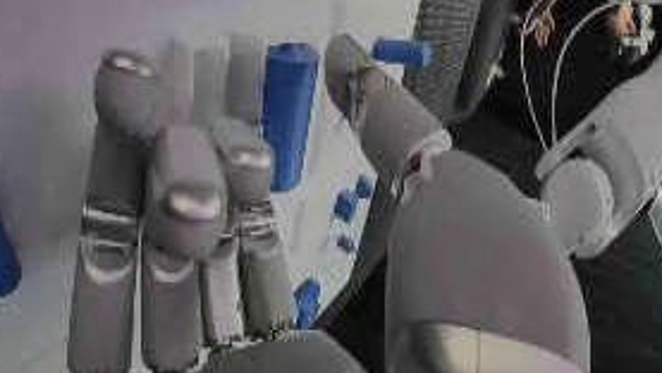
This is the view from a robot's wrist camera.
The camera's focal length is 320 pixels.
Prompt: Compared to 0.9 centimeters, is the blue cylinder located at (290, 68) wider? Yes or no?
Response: Yes

